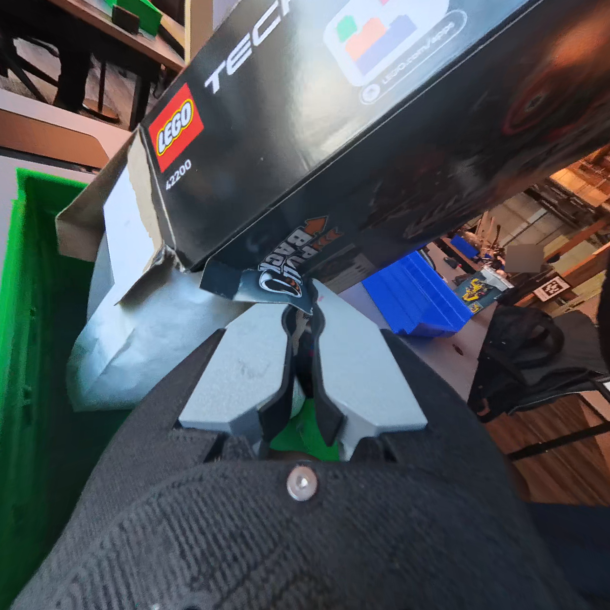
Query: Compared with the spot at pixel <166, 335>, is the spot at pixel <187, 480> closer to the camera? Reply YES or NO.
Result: YES
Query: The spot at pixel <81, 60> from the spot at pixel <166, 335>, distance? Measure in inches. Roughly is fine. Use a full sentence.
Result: The vector from the spot at pixel <81, 60> to the spot at pixel <166, 335> has a length of 87 inches.
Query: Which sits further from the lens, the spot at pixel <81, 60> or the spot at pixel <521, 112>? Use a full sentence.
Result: Of the two, the spot at pixel <521, 112> and the spot at pixel <81, 60>, the farther is the spot at pixel <81, 60>.
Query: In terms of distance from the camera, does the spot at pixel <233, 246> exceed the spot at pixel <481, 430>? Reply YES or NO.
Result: YES
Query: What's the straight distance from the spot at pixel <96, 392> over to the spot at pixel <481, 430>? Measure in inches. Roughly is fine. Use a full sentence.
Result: The segment joining the spot at pixel <96, 392> and the spot at pixel <481, 430> has a length of 7 inches.
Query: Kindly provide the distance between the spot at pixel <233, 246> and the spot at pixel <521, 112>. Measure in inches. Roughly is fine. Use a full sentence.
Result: The actual distance between the spot at pixel <233, 246> and the spot at pixel <521, 112> is close to 5 inches.
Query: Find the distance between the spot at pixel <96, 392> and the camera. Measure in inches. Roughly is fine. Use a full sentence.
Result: The spot at pixel <96, 392> sits 6 inches from the camera.
